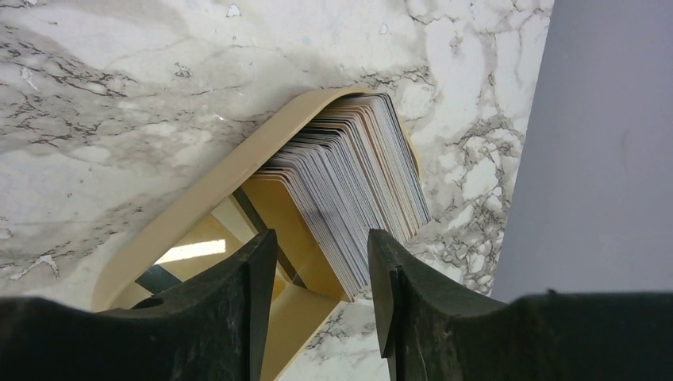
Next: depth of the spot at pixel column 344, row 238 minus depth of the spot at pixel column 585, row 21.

Estimated -6.6 inches.

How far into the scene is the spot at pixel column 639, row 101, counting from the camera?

Approximately 12.5 inches.

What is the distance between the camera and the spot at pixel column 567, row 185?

The spot at pixel column 567, row 185 sits about 14.6 inches away.

